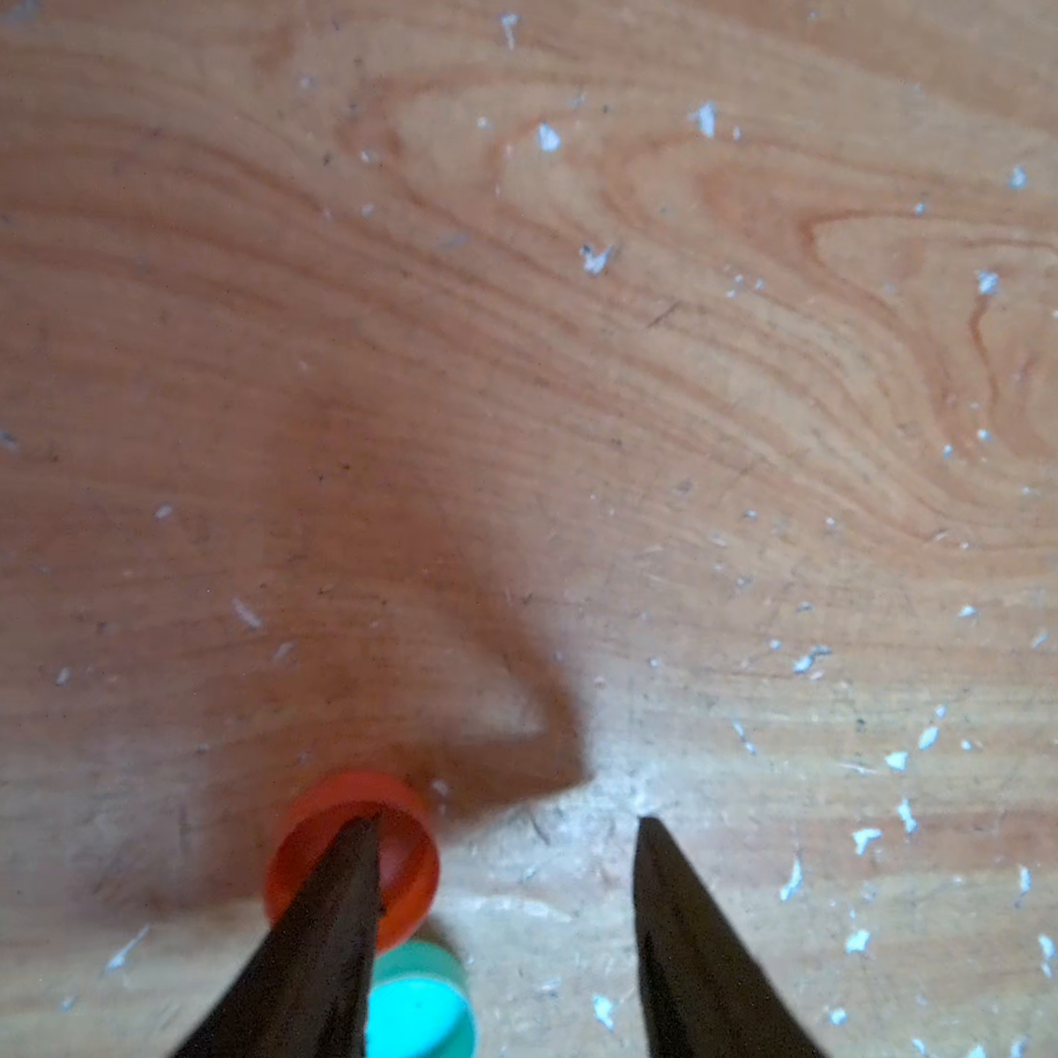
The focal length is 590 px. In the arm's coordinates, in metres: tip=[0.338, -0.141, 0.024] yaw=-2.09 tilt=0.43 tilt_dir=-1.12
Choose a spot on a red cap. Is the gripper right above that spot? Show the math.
Red cap: pixel (406, 860)
Spot straight below the gripper: (485, 816)
Gap right in the image: about -0.015 m
Gap up in the image: about -0.003 m
Image right, in the arm's axes = (cos(yaw), sin(yaw)) = (cos(-2.09), sin(-2.09)) = (-0.496, -0.868)
Image up, in the arm's axes = (-sin(yaw), cos(yaw)) = (0.868, -0.496)
Move = gap right * image right + gap up * image up = -0.015 * (-0.496, -0.868) + (-0.003) * (0.868, -0.496) = (0.005, 0.015) m
New position = tip + move = (0.338, -0.141) + (0.005, 0.015) = (0.343, -0.126) m
Length of the move = sqrt(0.005^2 + 0.015^2) = 0.016 m
Lined up (within 0.02 m)? 0.016 < 0.02, so yes
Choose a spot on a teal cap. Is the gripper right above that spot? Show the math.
Teal cap: pixel (420, 1003)
Spot straight below the gripper: (485, 816)
Gap right in the image: about -0.013 m
Gap up in the image: about -0.026 m
Image right, in the arm's axes = (cos(yaw), sin(yaw)) = (cos(-2.09), sin(-2.09)) = (-0.496, -0.868)
Image up, in the arm's axes = (-sin(yaw), cos(yaw)) = (0.868, -0.496)
Move = gap right * image right + gap up * image up = -0.013 * (-0.496, -0.868) + (-0.026) * (0.868, -0.496) = (-0.016, 0.024) m
New position = tip + move = (0.338, -0.141) + (-0.016, 0.024) = (0.322, -0.117) m
Length of the move = sqrt((-0.016)^2 + 0.024^2) = 0.029 m
Lined up (within 0.02 m)? 0.029 >= 0.02, so no
